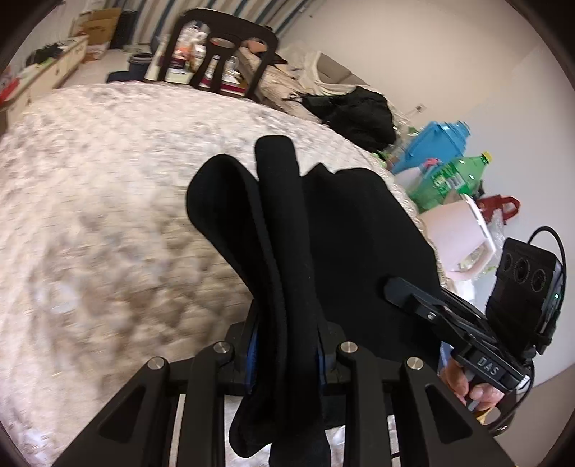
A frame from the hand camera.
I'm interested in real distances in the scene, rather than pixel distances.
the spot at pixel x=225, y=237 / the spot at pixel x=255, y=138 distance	30 centimetres
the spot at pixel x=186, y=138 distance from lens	26 centimetres
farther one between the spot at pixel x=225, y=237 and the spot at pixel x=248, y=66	The spot at pixel x=248, y=66
